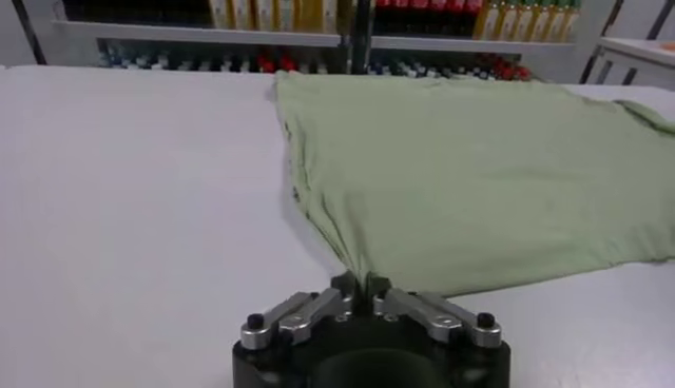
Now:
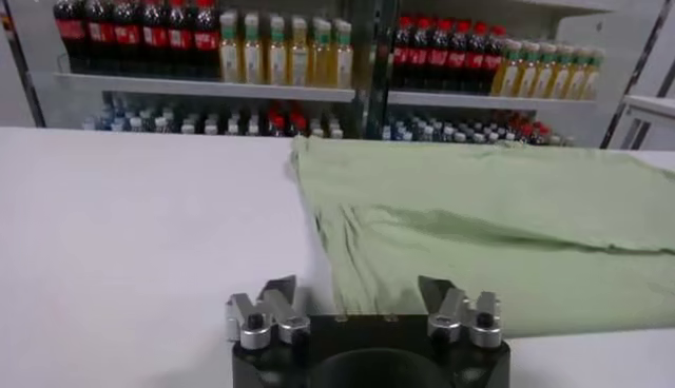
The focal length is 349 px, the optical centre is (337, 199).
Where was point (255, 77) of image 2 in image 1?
[244, 23]
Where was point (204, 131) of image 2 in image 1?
hidden
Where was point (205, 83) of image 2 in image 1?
[195, 30]
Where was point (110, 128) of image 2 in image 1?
hidden
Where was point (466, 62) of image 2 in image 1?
[448, 5]
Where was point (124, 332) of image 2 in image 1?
[157, 188]
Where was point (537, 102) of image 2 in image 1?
[516, 45]
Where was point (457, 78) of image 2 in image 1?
[439, 22]
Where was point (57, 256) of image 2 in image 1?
[104, 151]
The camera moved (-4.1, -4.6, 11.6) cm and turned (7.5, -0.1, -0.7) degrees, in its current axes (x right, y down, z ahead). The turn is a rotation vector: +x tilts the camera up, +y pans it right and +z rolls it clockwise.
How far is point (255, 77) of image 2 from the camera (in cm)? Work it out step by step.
Same point in image 1: (244, 23)
Lens distortion: small
Corrected for the turn = (244, 23) rotated by (-7.5, 0.1, 0.7) degrees = (251, 76)
Disparity in x = 251 - 255 = -4 px, too small to triangulate
Depth ≈ 111.6 cm
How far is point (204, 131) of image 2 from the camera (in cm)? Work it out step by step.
Same point in image 1: hidden, so can't triangulate
Depth ≈ 120.0 cm
